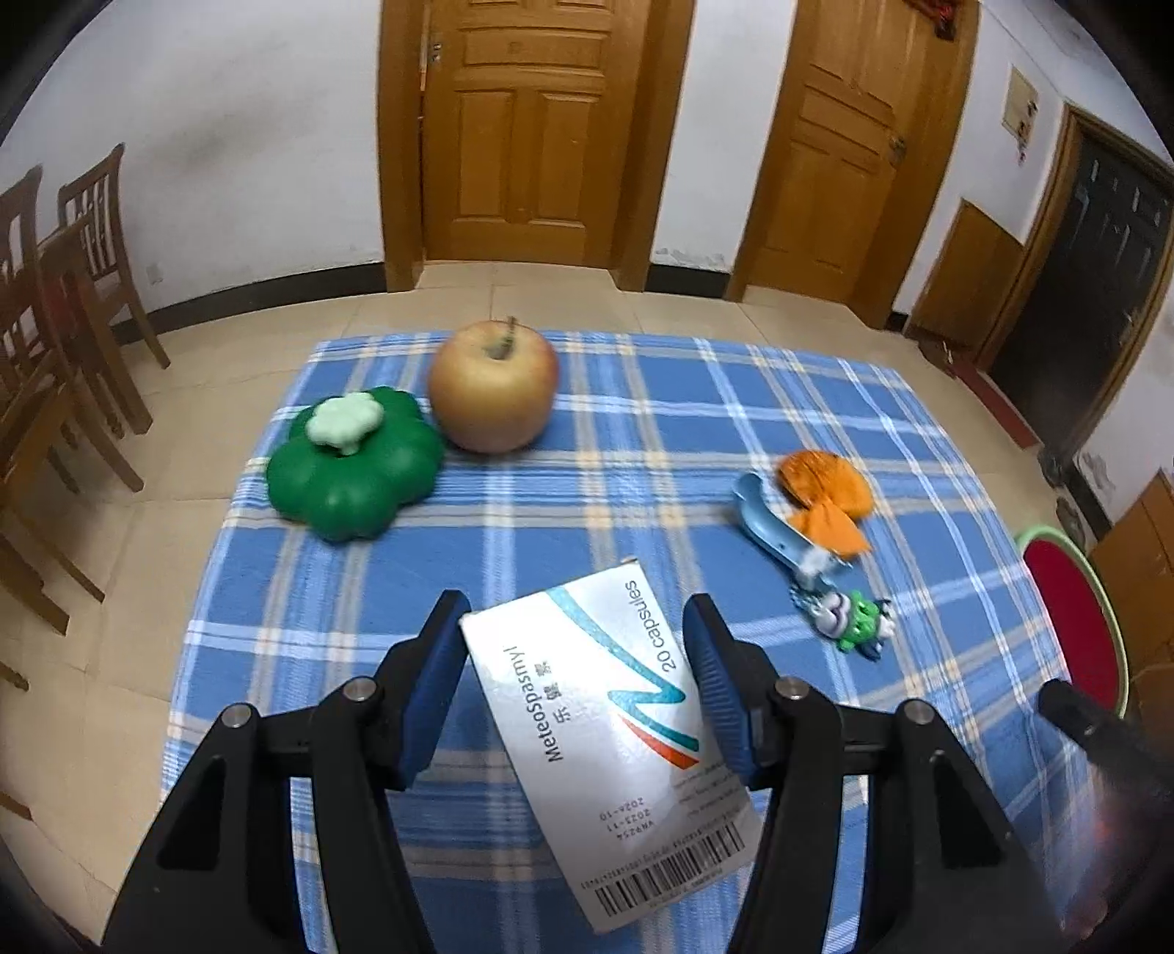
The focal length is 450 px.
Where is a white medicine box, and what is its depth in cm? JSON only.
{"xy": [610, 734], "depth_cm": 9.0}
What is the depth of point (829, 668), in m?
0.173
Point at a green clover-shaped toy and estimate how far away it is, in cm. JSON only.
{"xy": [353, 470], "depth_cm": 18.8}
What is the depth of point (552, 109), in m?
1.230
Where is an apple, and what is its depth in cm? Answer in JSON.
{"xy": [492, 386], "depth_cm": 20.1}
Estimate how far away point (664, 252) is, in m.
1.539
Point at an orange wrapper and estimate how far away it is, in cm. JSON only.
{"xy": [826, 496], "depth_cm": 22.4}
